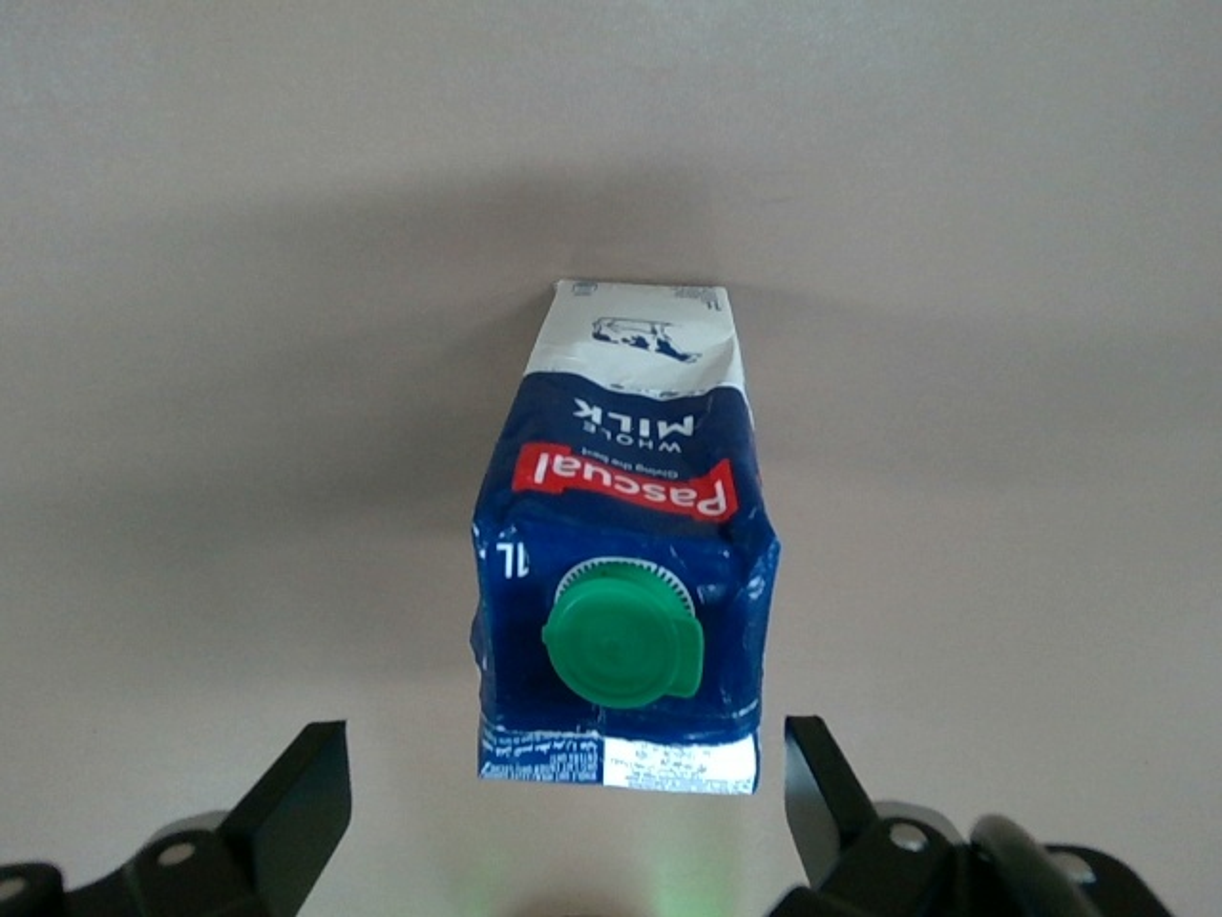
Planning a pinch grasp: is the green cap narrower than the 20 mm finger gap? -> no
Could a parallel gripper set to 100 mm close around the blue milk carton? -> yes
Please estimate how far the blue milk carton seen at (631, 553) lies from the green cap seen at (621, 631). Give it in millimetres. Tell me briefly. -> Estimated: 17 mm.
